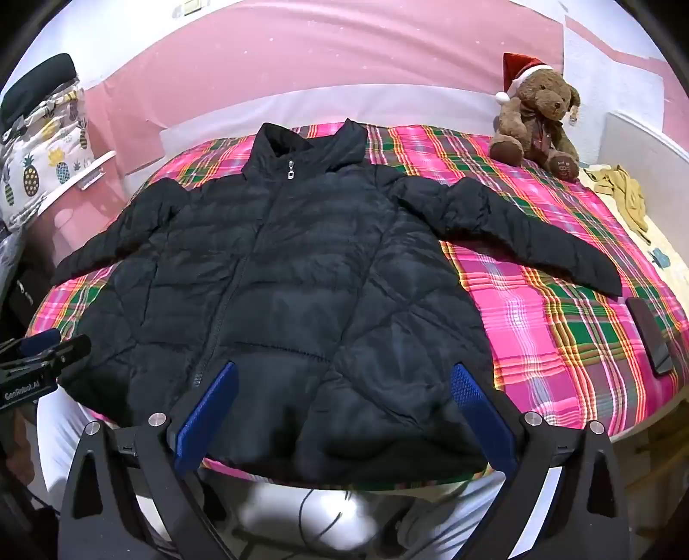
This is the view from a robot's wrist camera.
Input: Between the bed located at <560, 344> and the pink wall located at <322, 64>, what's the distance? Answer in a sentence.
Output: The distance is about 40.0 inches.
Input: Find the distance between the pink wall located at <322, 64> and the camera. Tell me briefly.
Output: Maybe 26.7 inches.
Input: Guess how far the bed located at <560, 344> is from the lens. Tell me briefly.
Output: Roughly 8.8 inches.
Input: Which is the more faraway one, the teddy bear located at <538, 121> or the point at <413, 445>? Answer in a sentence.
Output: The teddy bear located at <538, 121>, it's more distant.
